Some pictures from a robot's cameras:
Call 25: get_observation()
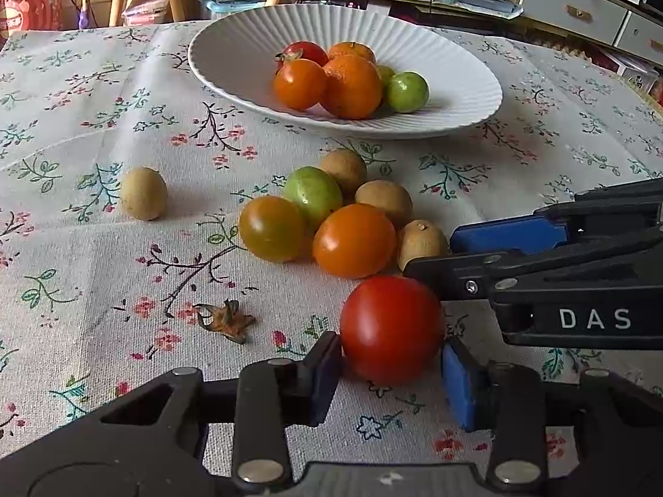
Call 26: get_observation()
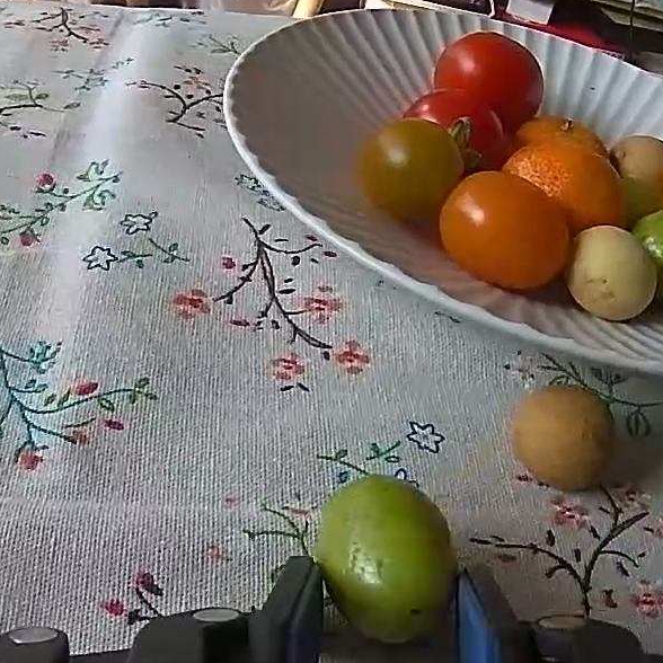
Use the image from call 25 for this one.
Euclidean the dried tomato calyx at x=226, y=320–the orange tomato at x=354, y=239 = 62 millimetres
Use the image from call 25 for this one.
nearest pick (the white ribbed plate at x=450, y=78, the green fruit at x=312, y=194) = the green fruit
